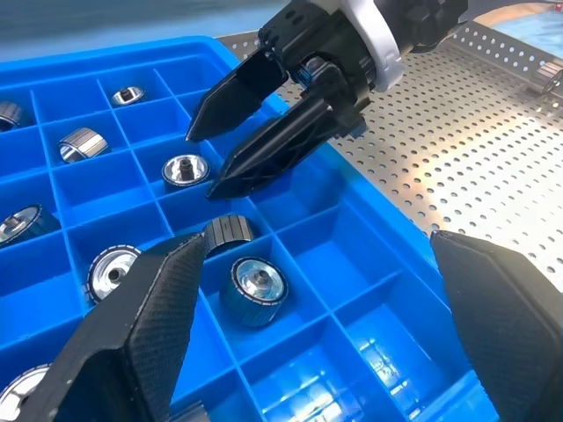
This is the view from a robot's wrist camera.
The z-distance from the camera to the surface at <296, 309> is 20.5 cm.
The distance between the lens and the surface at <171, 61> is 32.6 cm.
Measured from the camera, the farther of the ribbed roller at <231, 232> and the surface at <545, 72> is the surface at <545, 72>.
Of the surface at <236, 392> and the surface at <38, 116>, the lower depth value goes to the surface at <236, 392>.
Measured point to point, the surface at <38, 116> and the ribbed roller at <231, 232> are 18.7 cm apart.
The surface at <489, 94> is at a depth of 44.9 cm.
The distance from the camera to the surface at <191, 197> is 22.6 cm.
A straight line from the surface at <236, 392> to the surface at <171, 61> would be 29.4 cm long.
